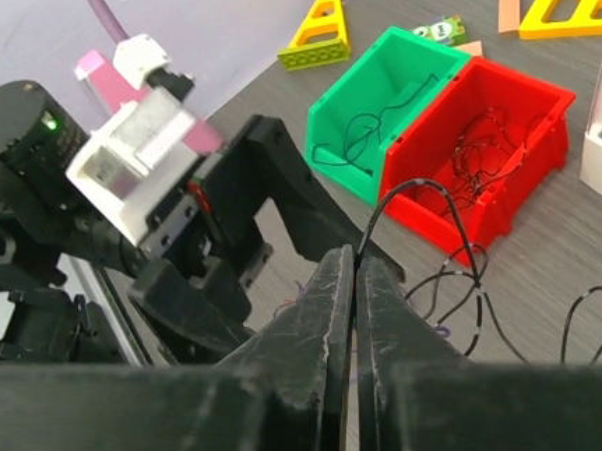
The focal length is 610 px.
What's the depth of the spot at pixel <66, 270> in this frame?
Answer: approximately 81.5 centimeters
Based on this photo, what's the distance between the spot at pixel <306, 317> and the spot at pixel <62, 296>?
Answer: approximately 56.4 centimeters
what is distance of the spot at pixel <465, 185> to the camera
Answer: approximately 60.8 centimeters
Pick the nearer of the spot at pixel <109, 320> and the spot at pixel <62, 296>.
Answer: the spot at pixel <62, 296>
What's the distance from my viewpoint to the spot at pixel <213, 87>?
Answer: approximately 92.2 centimeters
